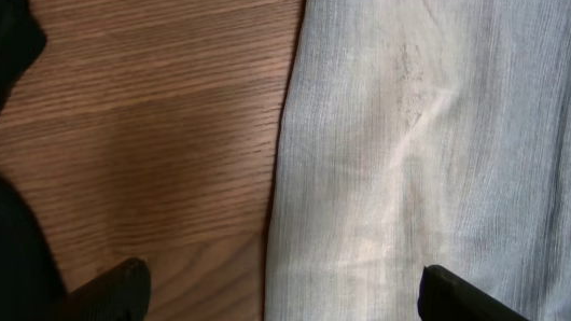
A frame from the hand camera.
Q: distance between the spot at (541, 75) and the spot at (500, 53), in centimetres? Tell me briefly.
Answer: Around 3.3cm, point to point.
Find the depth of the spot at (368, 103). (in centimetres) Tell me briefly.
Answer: It's 21.8cm away.
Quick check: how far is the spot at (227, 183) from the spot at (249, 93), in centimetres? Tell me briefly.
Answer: Estimated: 5.6cm.
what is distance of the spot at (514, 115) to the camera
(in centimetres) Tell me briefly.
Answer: The depth is 22.8cm.
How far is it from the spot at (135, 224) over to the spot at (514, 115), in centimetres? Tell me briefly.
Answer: Roughly 25.1cm.
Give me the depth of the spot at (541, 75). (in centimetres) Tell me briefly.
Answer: 22.7cm from the camera.
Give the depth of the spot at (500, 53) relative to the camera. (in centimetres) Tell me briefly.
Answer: Roughly 22.3cm from the viewpoint.
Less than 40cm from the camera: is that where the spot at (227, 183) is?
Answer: yes
